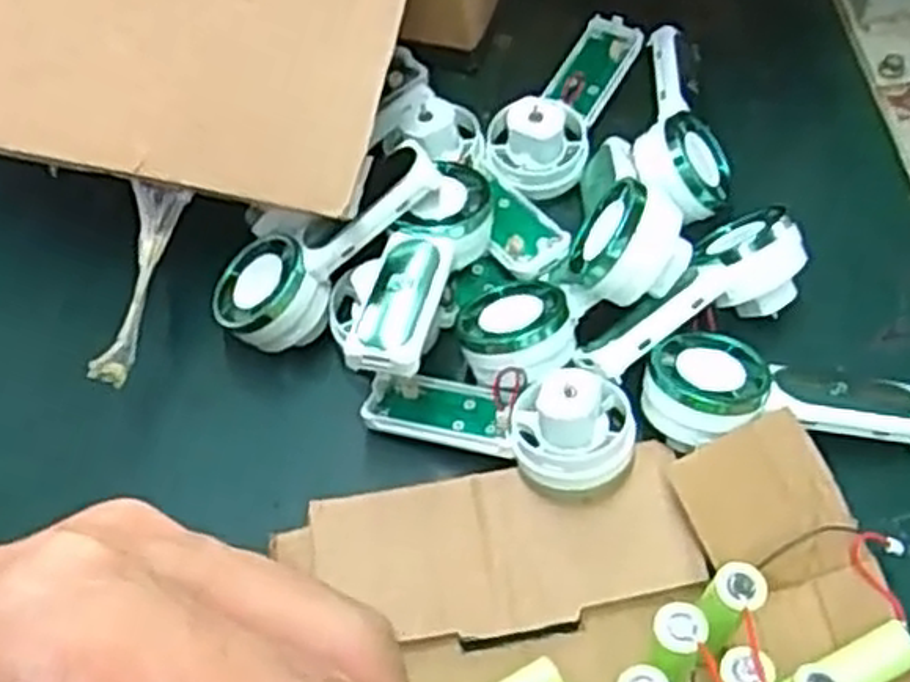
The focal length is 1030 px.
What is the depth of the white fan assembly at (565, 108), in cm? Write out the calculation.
Opposite edges: (599, 14), (515, 191)
Physical size ~ 7.9 cm
Size in the image = sqrt((599 - 515)**2 + (191 - 14)**2) = 196 px
Depth = focal length * physical size / size in the image = 1030 * 7.9 / 196 = 41.5 cm
